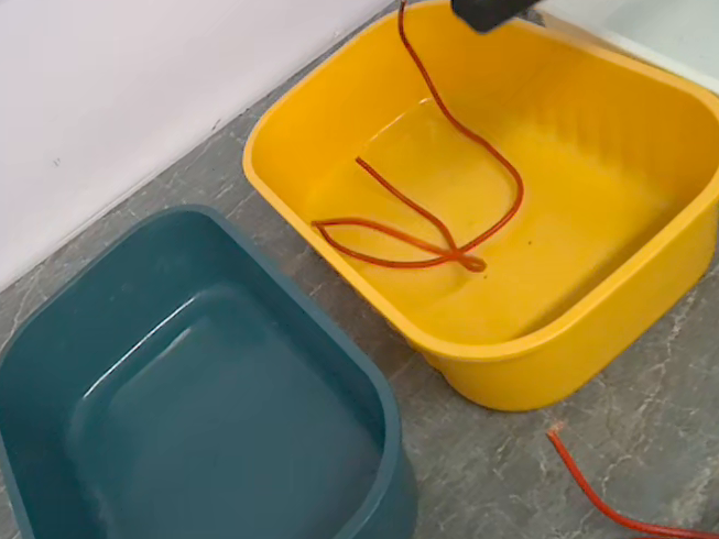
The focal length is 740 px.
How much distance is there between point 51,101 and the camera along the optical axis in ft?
1.825

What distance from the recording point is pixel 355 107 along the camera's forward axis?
0.483 meters

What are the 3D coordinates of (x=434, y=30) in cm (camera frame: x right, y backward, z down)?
(4.4, -47.0, -13.9)

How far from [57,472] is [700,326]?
0.330 meters

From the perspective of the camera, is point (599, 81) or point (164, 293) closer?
point (599, 81)

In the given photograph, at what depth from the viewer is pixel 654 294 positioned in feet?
1.082

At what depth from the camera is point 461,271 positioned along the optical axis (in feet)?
1.336

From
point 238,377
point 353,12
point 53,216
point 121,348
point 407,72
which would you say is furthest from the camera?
point 353,12

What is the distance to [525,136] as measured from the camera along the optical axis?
1.480 ft

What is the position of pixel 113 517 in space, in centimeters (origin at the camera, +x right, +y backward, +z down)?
(-13.4, -39.0, 12.6)

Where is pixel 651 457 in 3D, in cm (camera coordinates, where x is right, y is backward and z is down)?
(11.6, -32.2, 7.2)

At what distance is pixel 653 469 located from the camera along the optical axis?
31.9 cm

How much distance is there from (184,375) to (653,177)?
0.273 metres

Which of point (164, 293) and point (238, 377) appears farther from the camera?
point (164, 293)

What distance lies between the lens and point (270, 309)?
42.3cm

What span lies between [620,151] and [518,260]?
7.3 centimetres

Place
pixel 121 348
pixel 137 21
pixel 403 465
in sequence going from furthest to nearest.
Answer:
pixel 137 21
pixel 121 348
pixel 403 465

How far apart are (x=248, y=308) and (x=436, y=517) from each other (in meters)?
0.169

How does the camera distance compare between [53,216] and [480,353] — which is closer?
[480,353]

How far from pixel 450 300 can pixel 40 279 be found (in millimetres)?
340

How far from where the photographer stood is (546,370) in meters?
0.315

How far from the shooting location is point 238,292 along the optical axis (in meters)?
0.450

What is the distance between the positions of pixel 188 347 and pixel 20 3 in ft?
0.897
